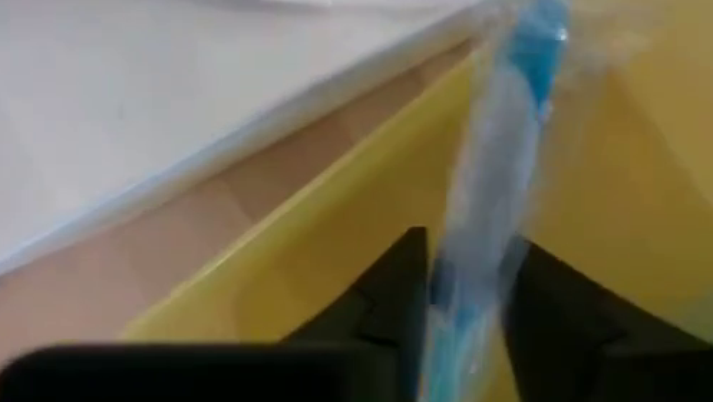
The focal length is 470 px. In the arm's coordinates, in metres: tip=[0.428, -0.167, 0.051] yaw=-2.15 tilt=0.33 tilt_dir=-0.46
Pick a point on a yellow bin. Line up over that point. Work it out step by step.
Yellow bin: pixel (682, 201)
Going straight down, the gripper lands at: (467, 248)
Gap right in the picture ~ 0.079 m
Gap up in the picture ~ 0.005 m
Picture right, in the arm's axes = (cos(yaw), sin(yaw)) = (cos(-2.15), sin(-2.15)) = (-0.547, -0.837)
Picture up, in the arm's axes = (-sin(yaw), cos(yaw)) = (0.837, -0.547)
Move = gap right * picture right + gap up * picture up = 0.079 * (-0.547, -0.837) + 0.005 * (0.837, -0.547) = (-0.039, -0.069) m
Target = tip + move = (0.428, -0.167) + (-0.039, -0.069) = (0.389, -0.236) m
Distance to move = sqrt((-0.039)**2 + (-0.069)**2) = 0.079 m
Lined up before the move (within 0.02 m)? 0.079 >= 0.02, so no
